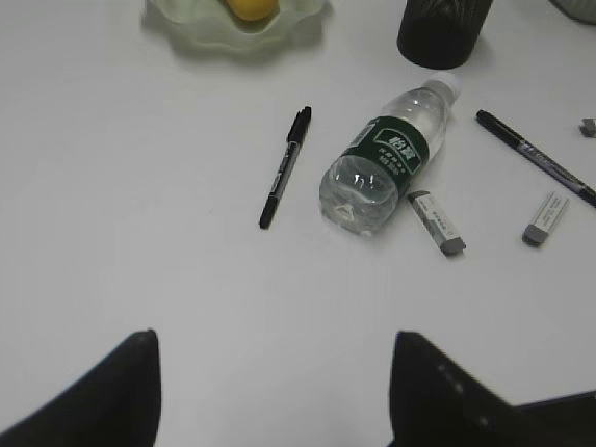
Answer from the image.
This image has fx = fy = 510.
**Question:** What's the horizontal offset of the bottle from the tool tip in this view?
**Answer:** Right 8.5 centimeters.

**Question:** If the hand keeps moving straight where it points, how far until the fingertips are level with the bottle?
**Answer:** Approximately 27.2 centimeters.

